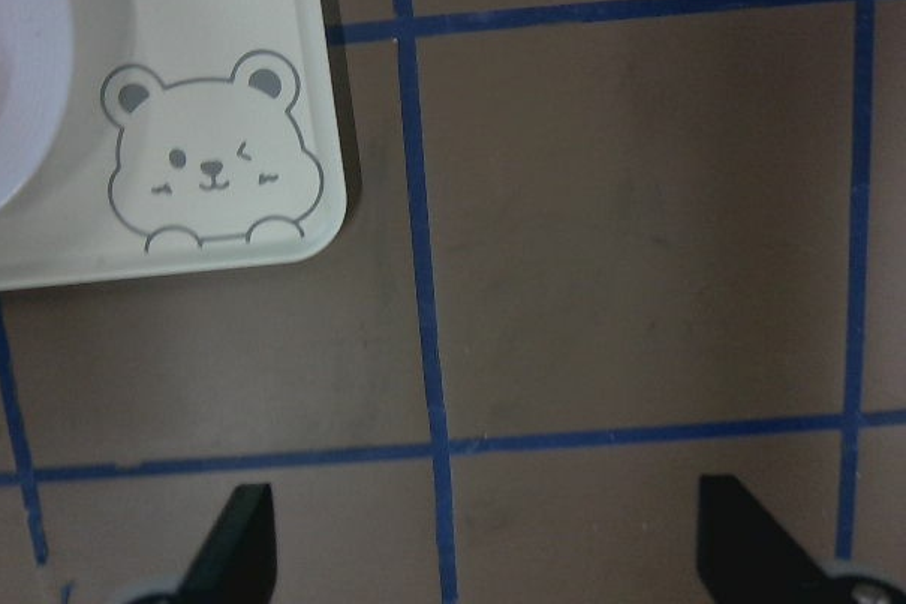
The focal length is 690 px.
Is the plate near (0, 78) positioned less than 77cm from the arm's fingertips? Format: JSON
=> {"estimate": true}
